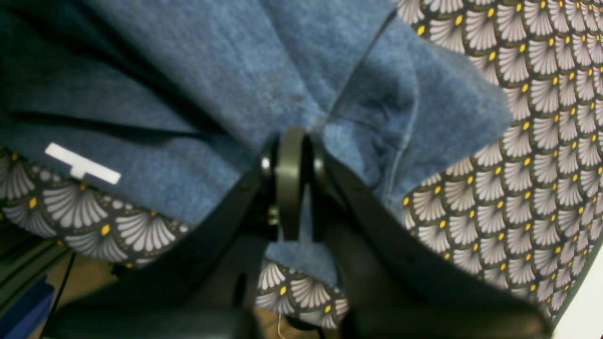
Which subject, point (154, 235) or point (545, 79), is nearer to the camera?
point (154, 235)

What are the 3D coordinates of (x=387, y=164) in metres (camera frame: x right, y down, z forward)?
(0.049, -0.003, 0.149)

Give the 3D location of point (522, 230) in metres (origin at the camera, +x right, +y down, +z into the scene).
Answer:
(0.190, 0.052, 0.221)

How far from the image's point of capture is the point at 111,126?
0.450 feet

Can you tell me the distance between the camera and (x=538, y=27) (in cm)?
18.6

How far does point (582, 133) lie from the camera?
8.43 inches

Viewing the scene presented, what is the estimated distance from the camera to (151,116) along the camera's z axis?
13.7 cm

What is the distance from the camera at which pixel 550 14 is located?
0.611 ft

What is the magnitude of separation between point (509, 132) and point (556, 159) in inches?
2.27

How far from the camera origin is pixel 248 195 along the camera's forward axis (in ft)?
0.262

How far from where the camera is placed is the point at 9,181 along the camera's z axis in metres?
0.135

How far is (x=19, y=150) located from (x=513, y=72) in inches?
12.32

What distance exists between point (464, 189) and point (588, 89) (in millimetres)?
135

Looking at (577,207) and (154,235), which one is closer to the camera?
(154,235)

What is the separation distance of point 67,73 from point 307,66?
0.119 meters

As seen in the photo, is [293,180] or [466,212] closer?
[293,180]

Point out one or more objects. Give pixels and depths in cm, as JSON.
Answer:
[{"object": "T-shirt", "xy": [227, 70], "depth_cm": 12.2}, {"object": "small white label", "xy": [81, 164], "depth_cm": 13.6}]

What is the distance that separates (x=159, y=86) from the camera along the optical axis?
0.136m
